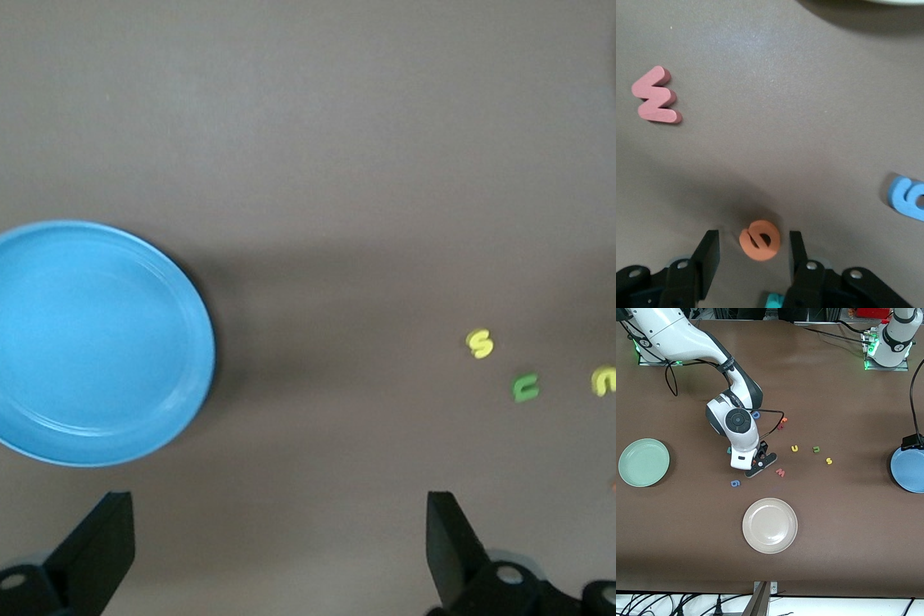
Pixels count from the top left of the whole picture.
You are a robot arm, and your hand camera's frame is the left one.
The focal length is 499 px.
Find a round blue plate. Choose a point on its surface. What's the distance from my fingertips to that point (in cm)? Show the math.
Where the fingertips would meet: at (282, 501), depth ~ 16.4 cm
Round blue plate: at (73, 342), depth ~ 39.2 cm
Ahead = object depth - fingertip depth = 39.2 - 16.4 = 22.8 cm
Right of the fingertips ~ -17.9 cm
Down from the fingertips ~ -4.0 cm
Straight-line distance = sqrt(ahead**2 + right**2 + down**2) = sqrt(22.8**2 + (-17.9)**2 + (-4.0)**2) = 29.3 cm
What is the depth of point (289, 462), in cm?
45.6
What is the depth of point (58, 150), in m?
0.360
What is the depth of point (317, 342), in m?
0.429
